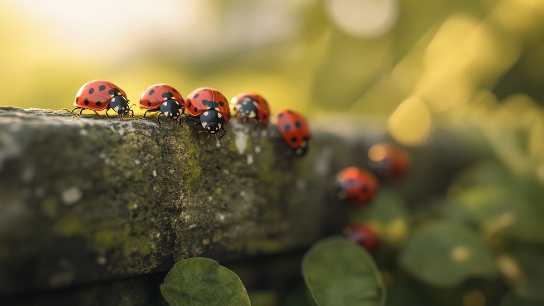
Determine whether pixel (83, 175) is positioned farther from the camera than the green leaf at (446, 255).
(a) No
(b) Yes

a

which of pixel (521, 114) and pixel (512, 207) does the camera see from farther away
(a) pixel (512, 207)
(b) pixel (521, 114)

b

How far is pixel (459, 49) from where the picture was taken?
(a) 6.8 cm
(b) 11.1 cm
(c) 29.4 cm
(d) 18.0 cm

b

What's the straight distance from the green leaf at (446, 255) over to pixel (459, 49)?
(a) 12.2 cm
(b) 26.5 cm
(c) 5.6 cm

c

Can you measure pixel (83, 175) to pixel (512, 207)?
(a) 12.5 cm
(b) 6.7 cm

b

